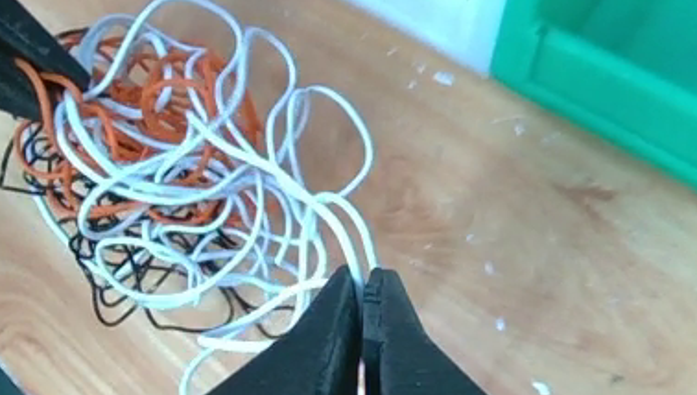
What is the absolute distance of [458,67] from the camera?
31.8cm

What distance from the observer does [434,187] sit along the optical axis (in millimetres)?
308

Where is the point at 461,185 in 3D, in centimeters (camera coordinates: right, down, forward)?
(4.4, -0.5, 30.4)

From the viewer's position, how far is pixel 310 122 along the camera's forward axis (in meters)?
0.334

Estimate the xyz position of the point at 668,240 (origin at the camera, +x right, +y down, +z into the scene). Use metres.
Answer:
(0.113, 0.015, 0.272)

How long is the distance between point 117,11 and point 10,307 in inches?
5.72

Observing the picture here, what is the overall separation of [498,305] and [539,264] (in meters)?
0.021

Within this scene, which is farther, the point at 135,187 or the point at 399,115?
the point at 399,115

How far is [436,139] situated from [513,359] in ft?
0.296

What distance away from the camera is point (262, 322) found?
314mm

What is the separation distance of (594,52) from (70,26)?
0.260 m

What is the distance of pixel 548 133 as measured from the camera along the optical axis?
29.7 centimetres

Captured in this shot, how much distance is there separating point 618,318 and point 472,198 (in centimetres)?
6.9

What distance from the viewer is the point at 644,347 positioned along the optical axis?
10.48 inches

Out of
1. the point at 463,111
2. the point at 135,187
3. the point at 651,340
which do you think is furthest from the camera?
the point at 463,111

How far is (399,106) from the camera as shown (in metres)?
0.322

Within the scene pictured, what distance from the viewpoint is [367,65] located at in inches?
13.06

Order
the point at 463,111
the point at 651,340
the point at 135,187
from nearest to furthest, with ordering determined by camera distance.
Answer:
the point at 135,187 < the point at 651,340 < the point at 463,111

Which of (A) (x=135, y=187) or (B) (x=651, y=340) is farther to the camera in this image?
(B) (x=651, y=340)

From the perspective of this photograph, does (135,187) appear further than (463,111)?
No

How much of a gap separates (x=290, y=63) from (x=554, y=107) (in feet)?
0.398

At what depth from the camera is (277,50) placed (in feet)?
1.146

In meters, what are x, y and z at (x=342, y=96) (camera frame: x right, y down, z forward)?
(-0.002, -0.042, 0.332)
